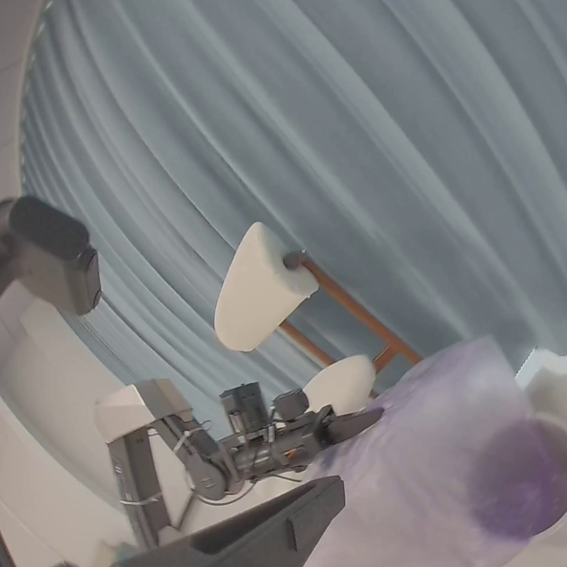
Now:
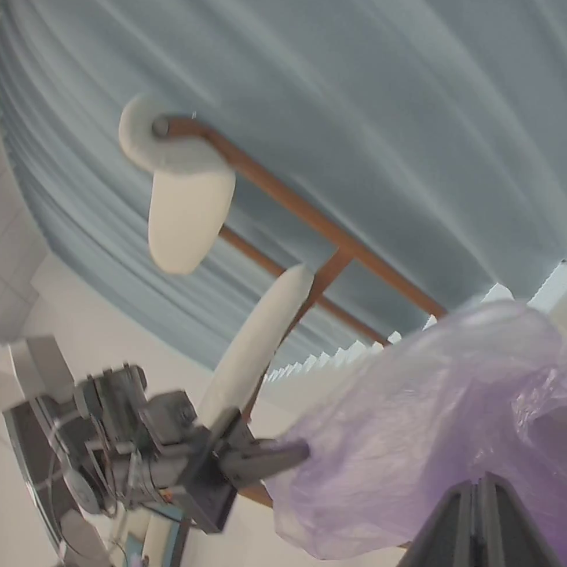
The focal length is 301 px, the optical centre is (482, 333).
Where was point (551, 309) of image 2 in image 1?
[529, 383]
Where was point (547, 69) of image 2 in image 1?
[525, 236]
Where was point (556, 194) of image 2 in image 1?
[530, 307]
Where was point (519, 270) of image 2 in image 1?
[506, 357]
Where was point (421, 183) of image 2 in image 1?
[442, 300]
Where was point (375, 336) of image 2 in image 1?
hidden
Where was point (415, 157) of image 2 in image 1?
[439, 284]
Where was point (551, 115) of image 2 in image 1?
[527, 261]
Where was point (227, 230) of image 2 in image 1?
[283, 320]
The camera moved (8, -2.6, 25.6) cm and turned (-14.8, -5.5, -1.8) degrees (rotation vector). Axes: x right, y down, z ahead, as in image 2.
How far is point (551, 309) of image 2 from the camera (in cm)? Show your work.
Same point in image 1: (529, 383)
Lens distortion: small
Without the rotation = (529, 383) rotated by (14.8, 5.5, 1.8) degrees = (558, 307)
Disparity in x = 558 - 551 = 7 px, too small to triangulate
Estimated depth ≈ 63.6 cm
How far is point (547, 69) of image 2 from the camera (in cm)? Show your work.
Same point in image 1: (525, 236)
Lens distortion: too large to triangulate
Estimated depth ≈ 31.2 cm
